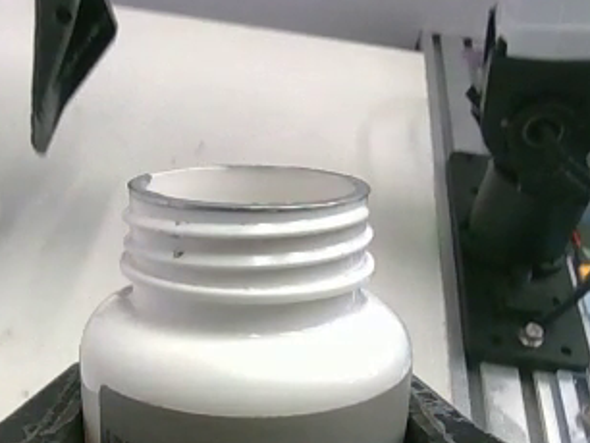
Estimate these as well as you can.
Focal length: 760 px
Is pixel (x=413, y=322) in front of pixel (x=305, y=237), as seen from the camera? no
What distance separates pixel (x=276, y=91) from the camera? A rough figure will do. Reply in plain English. Relative to the camera, pixel (x=276, y=91) sits at a depth of 61 centimetres.
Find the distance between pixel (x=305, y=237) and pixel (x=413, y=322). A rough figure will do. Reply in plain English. In the real scene, pixel (x=305, y=237) and pixel (x=413, y=322) are separated by 35 centimetres, point to point.
